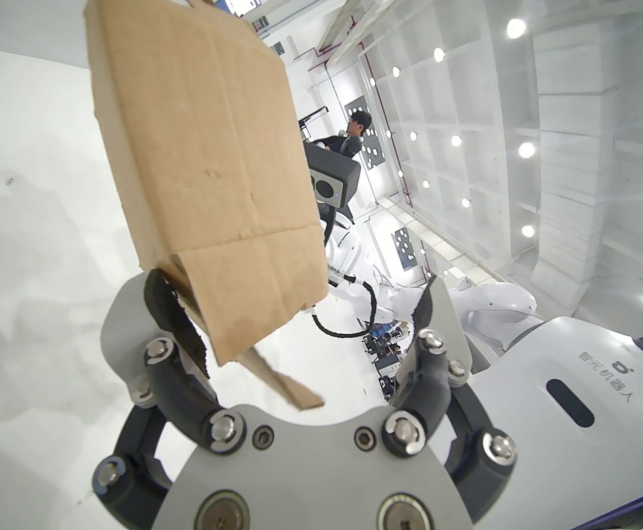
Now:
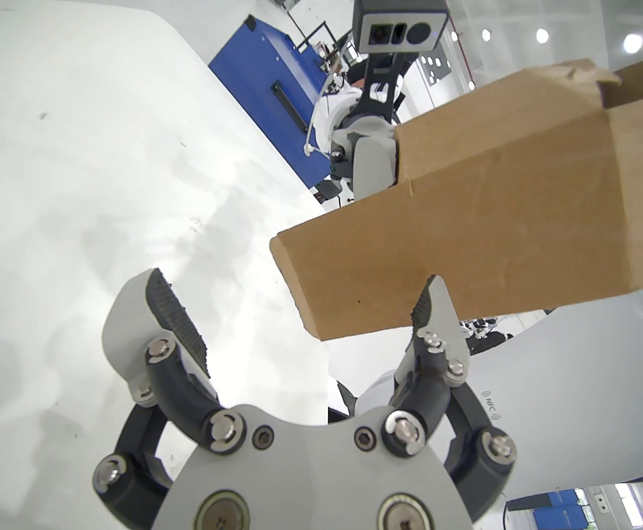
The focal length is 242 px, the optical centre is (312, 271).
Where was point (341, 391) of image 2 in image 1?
hidden
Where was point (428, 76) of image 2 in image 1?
[366, 163]
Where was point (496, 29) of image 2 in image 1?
[420, 133]
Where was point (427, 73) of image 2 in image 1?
[365, 160]
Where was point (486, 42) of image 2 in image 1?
[412, 143]
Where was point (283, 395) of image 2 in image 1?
hidden
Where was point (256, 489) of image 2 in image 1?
on the gripper
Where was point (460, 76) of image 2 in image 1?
[391, 166]
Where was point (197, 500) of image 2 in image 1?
on the gripper
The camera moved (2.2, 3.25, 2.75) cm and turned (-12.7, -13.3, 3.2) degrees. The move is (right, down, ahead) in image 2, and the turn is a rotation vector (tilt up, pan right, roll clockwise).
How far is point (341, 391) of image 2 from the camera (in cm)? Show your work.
In image 1: hidden, so can't triangulate
Depth ≈ 94.8 cm
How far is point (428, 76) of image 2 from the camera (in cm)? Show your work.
In image 1: (366, 163)
Lens distortion: too large to triangulate
Depth ≈ 544.3 cm
